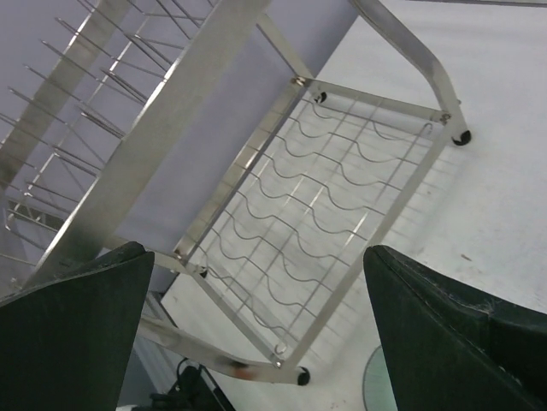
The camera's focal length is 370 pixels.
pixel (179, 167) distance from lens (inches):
25.4
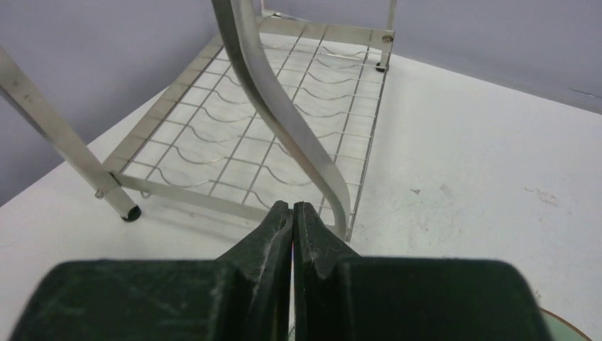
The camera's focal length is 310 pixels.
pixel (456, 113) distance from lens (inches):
18.7
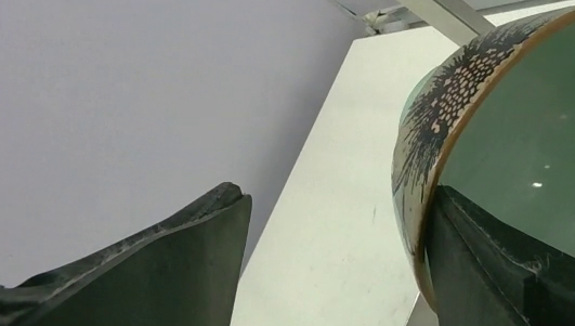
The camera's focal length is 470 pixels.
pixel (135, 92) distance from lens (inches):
21.0
